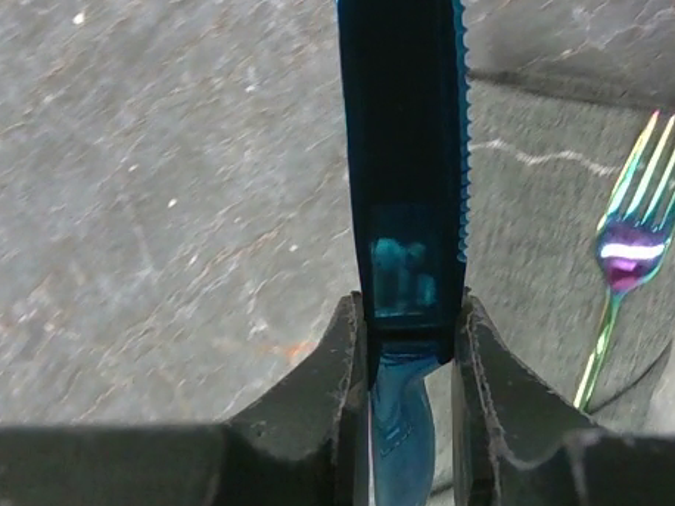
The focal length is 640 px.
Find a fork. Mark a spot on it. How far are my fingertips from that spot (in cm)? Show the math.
Where the fingertips would meet: pixel (417, 310), depth ≈ 15.0 cm
Fork: pixel (637, 224), depth ≈ 23.1 cm
Ahead = object depth - fingertip depth = 23.1 - 15.0 = 8.1 cm
Right of the fingertips ≈ 7.9 cm
Down from the fingertips ≈ -2.2 cm
Straight-line distance = sqrt(ahead^2 + right^2 + down^2) = sqrt(8.1^2 + 7.9^2 + (-2.2)^2) = 11.5 cm
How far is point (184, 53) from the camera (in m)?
0.279
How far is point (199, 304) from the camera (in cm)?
28.8
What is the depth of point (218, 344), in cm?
28.7
